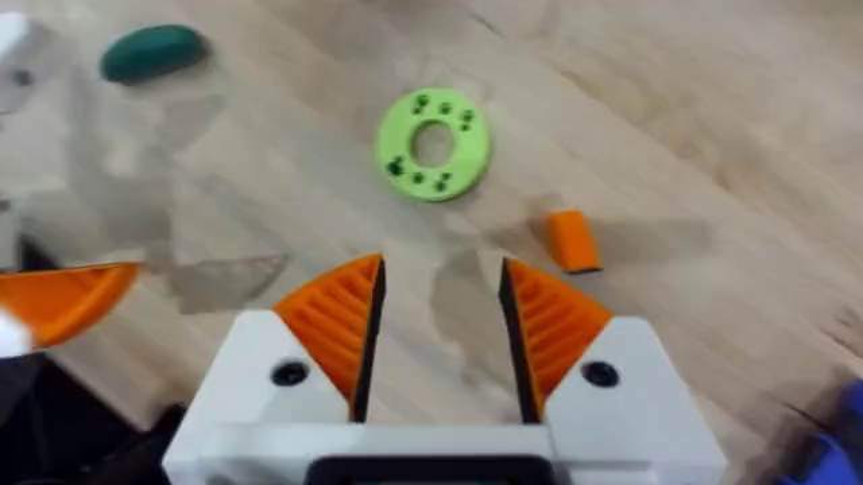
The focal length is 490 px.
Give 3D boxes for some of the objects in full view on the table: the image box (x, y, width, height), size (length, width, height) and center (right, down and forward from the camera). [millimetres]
1. orange block: [547, 210, 54, 63], [38, 22, 92], [99, -3, 356] mm
2. lime green ring: [376, 88, 115, 114], [88, 88, 23], [2, -78, 398] mm
3. dark green oval object: [101, 26, 105, 59], [86, 33, 28], [-236, -160, 419] mm

